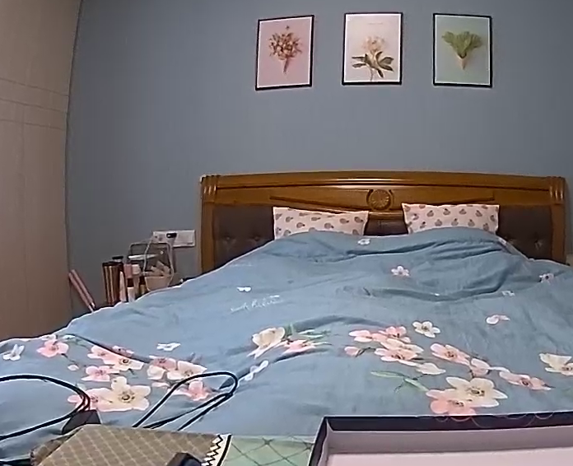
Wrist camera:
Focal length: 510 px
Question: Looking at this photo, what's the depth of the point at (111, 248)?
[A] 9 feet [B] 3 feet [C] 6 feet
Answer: [A]

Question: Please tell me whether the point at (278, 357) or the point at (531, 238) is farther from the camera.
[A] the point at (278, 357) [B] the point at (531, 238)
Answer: [B]

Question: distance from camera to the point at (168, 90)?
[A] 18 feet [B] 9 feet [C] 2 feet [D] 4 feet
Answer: [B]

